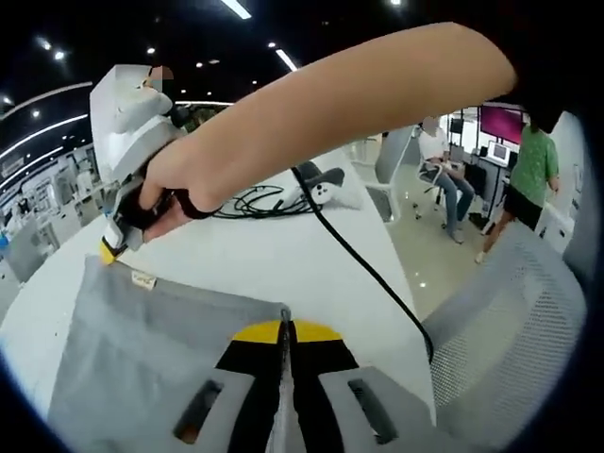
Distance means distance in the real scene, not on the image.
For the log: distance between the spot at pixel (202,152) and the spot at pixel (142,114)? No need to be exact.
8 cm

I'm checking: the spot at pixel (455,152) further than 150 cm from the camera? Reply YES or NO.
YES

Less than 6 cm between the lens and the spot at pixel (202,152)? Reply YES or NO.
NO

